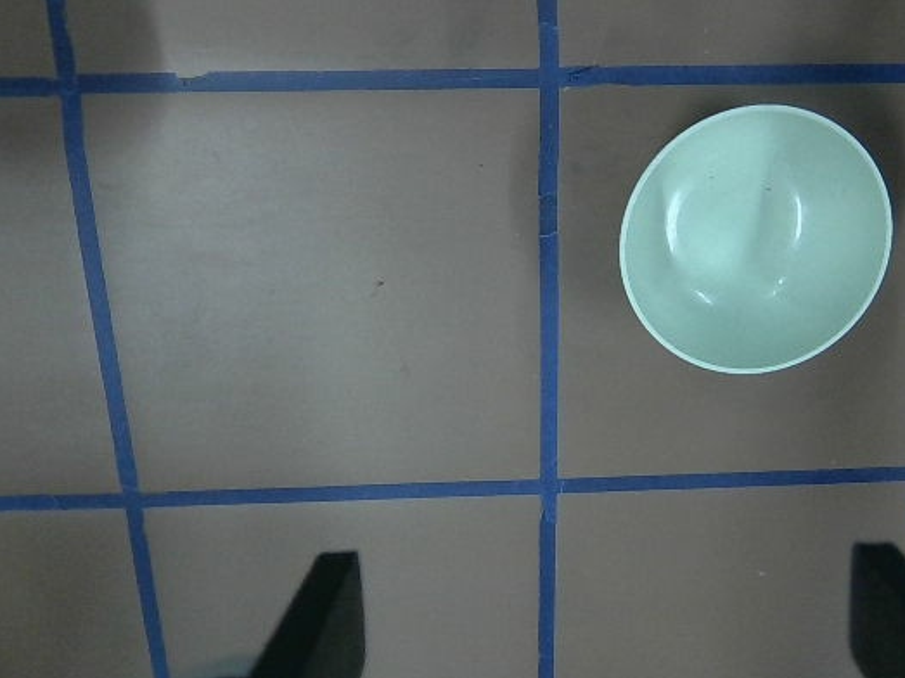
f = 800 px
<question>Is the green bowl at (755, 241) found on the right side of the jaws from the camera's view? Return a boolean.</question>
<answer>true</answer>
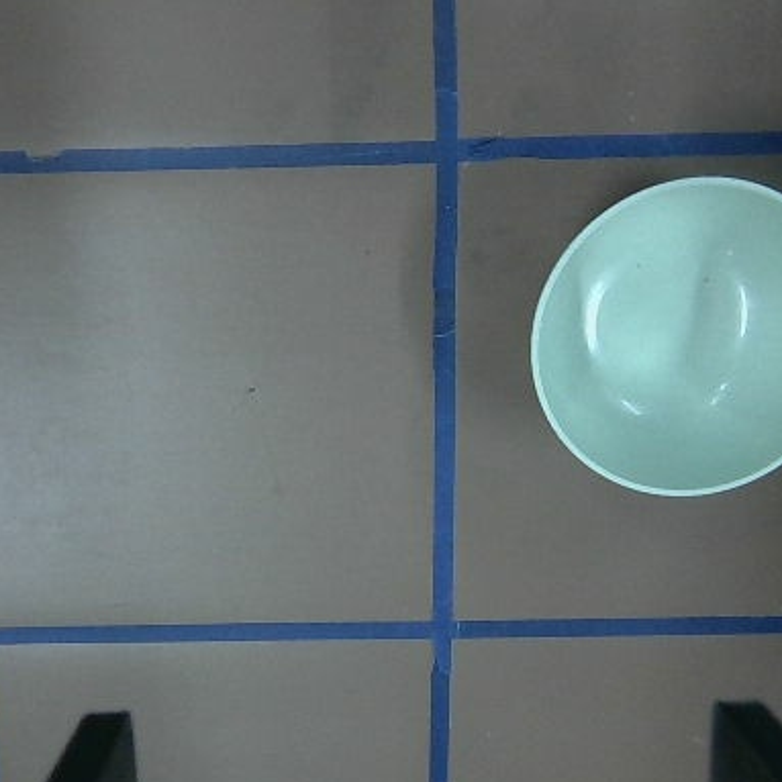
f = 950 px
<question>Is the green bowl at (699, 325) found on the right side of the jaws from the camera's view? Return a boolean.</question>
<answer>true</answer>
